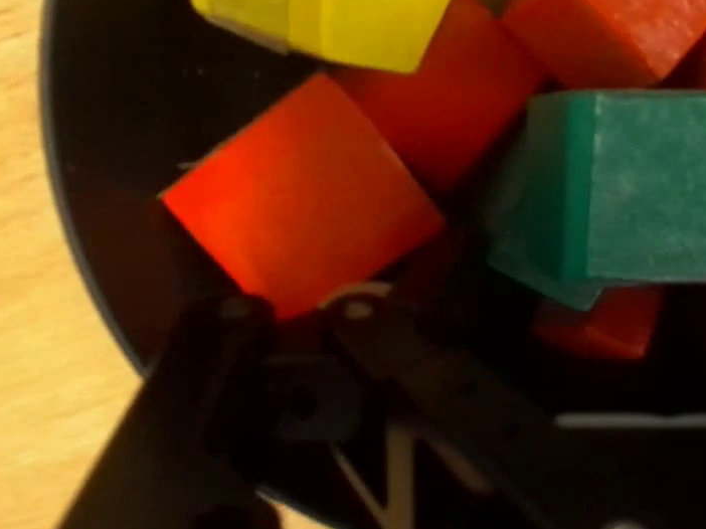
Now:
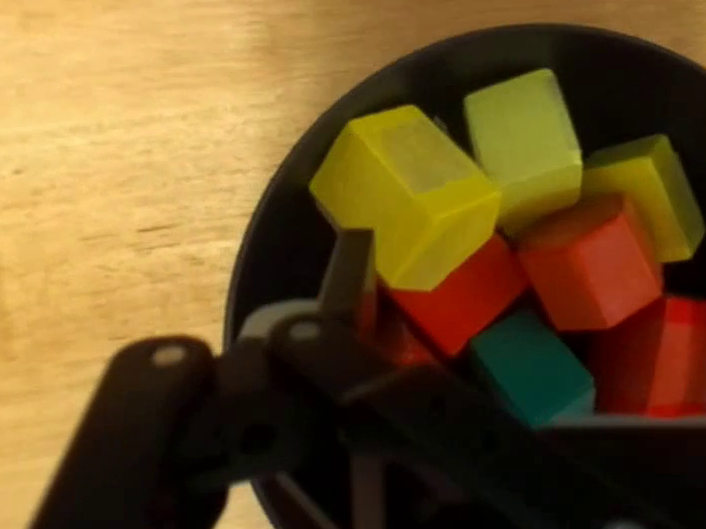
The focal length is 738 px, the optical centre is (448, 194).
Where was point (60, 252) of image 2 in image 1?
out of view
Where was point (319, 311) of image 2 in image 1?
on the gripper
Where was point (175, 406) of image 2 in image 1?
on the gripper
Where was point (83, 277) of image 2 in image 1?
out of view
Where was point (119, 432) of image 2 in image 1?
on the gripper
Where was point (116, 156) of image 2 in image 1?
out of view
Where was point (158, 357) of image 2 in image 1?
on the gripper
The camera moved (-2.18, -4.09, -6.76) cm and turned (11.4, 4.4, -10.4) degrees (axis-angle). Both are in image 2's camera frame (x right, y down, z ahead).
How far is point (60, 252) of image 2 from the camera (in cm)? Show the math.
In image 1: out of view, so can't triangulate
Depth by eye ≈ 24.6 cm
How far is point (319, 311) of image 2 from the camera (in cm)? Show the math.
In image 1: it moves with the camera, so can't triangulate
Depth by eye ≈ 12.0 cm
